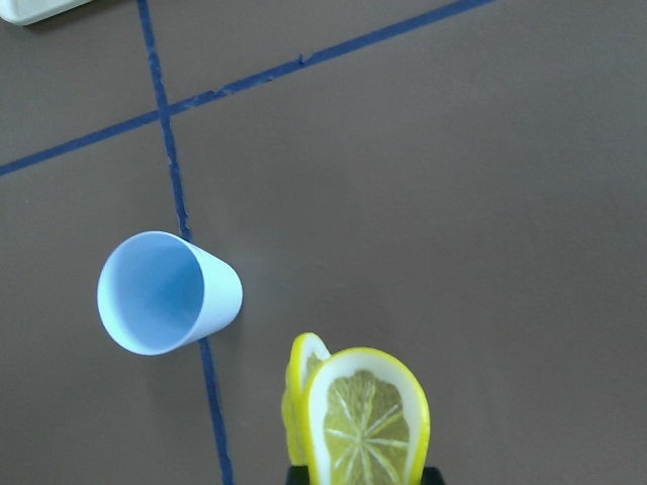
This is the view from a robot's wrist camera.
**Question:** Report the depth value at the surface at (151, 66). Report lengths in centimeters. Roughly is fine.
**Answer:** 42cm

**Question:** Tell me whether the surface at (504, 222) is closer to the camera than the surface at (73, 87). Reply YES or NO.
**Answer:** YES

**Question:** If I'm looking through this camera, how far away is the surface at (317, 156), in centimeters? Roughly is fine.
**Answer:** 37cm

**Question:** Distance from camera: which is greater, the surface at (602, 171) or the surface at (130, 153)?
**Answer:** the surface at (130, 153)

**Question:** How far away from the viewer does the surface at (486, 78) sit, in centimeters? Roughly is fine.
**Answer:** 35cm

